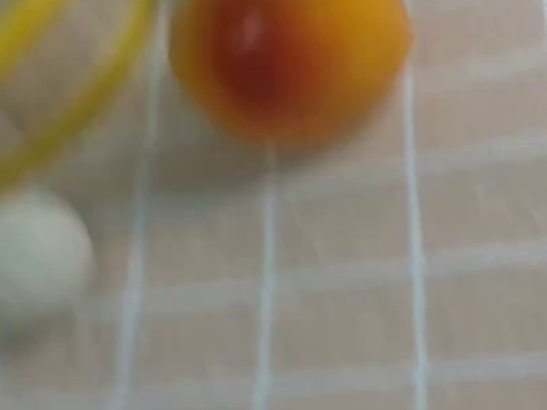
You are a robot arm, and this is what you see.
How far does the surface at (437,143) sit from the surface at (127,239)? Use cm.
11.9
Give me the range from the camera to the surface at (437,143). Use cm.
43.1
If I'm looking through this camera, how far away is the surface at (372,42)? Use cm.
40.3
closer to camera: the surface at (471,352) or the surface at (66,149)?
surface at (471,352)
Could you check if the surface at (299,62) is closer to the camera than 18 cm? (yes/no)
no
Checking: how far is the surface at (127,239) from my camera right now? Use cm.
45.4
How far off is the surface at (15,386) from whoever took this picture? Use cm.
43.0
